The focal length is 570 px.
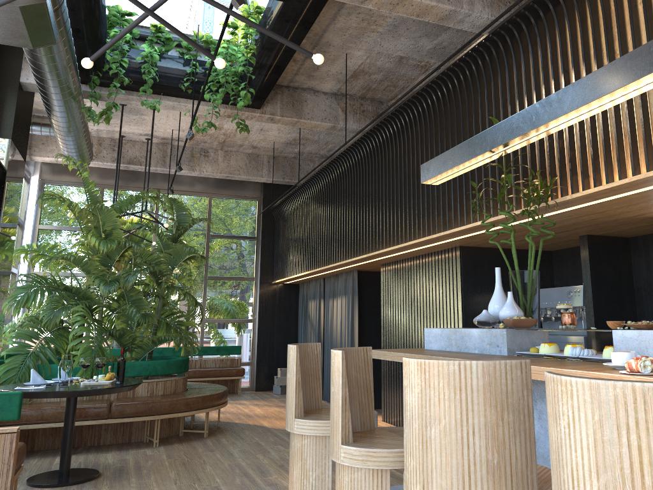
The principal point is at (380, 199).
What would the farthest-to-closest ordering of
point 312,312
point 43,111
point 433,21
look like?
point 312,312
point 43,111
point 433,21

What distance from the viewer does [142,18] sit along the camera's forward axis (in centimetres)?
289

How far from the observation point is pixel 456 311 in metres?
5.88

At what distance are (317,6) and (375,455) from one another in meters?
3.97

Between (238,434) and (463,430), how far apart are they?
5446 mm

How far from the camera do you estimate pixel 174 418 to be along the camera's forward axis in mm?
6506

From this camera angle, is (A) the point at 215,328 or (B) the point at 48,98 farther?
(A) the point at 215,328

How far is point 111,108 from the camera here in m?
6.10

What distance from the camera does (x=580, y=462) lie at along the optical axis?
1216mm

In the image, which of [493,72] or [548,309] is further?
[548,309]

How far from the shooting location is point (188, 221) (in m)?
7.55

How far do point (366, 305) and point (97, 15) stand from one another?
532 cm

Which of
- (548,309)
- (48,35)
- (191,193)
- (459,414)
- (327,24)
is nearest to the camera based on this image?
(459,414)

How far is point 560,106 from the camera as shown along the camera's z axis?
3.04m

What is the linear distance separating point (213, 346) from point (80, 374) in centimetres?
518

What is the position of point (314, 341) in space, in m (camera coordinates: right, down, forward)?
(-1.17, 2.50, 9.98)

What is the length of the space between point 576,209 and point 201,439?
4760 mm

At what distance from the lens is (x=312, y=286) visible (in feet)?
33.9

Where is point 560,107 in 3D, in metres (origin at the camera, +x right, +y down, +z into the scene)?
(0.97, -0.49, 3.03)

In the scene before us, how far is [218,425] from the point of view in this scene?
7033 mm

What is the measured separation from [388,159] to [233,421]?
401cm

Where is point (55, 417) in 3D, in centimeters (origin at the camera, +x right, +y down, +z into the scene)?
(-314, 210, 547)

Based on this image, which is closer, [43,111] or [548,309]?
[548,309]
